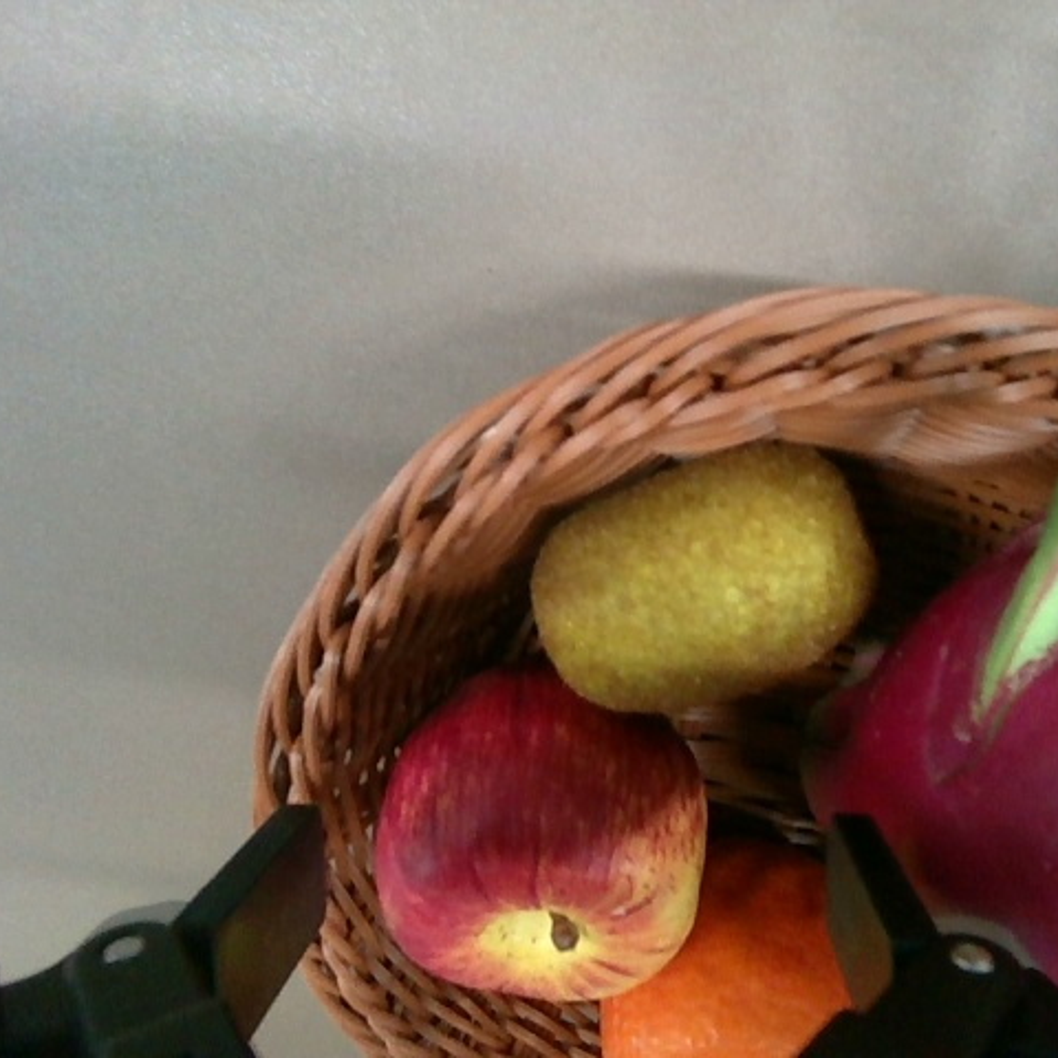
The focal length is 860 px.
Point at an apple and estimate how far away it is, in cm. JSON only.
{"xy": [541, 834], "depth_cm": 16.0}
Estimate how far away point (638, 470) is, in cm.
16.4
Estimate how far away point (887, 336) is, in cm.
13.6
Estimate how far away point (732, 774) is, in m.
0.230
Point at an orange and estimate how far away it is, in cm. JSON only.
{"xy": [746, 986], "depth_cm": 18.5}
